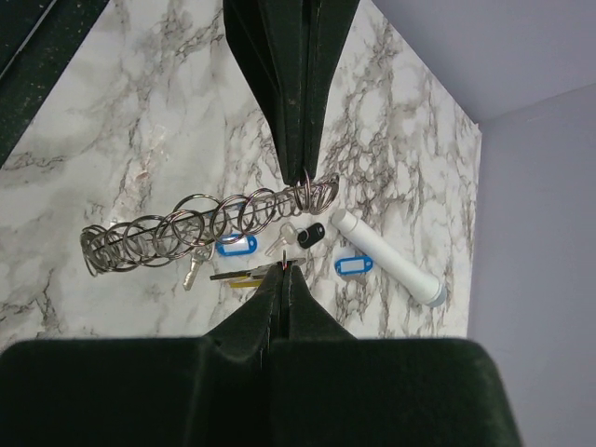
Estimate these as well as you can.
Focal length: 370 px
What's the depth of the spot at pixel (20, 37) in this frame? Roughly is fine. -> Close to 29 cm.
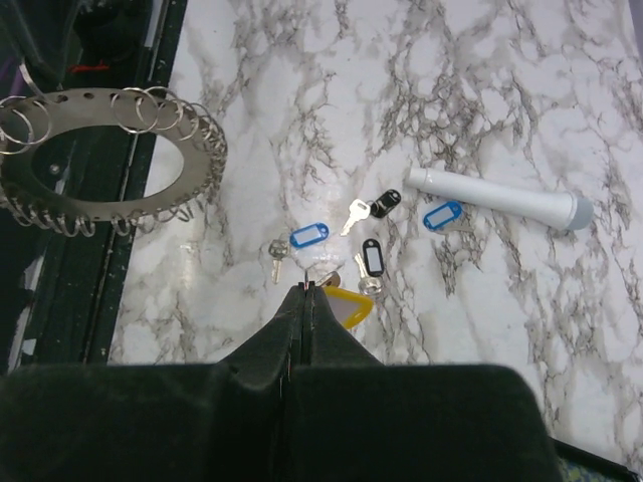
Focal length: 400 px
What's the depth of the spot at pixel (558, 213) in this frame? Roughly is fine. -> Close to 48 cm.
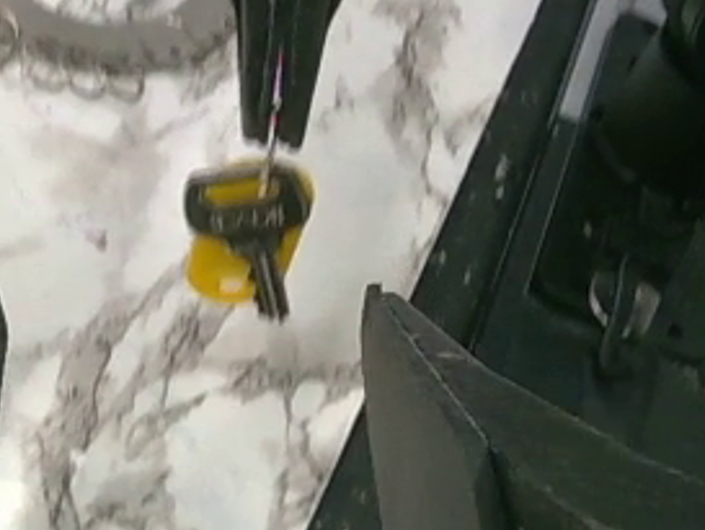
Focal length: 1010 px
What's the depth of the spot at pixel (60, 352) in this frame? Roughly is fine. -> Close to 32 cm.
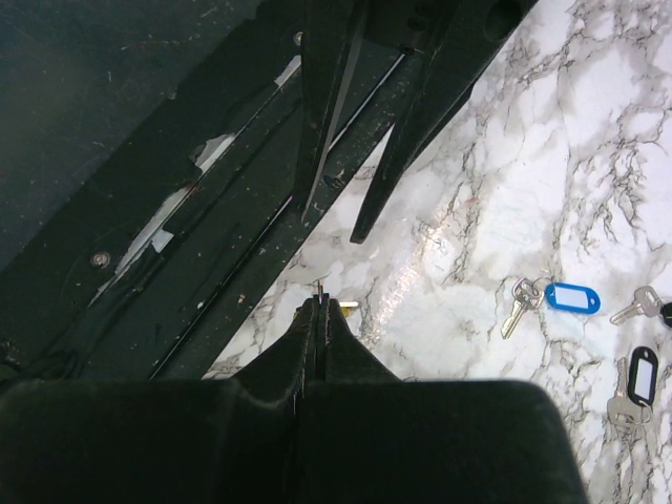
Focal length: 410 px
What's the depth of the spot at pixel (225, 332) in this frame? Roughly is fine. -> Close to 29 cm.
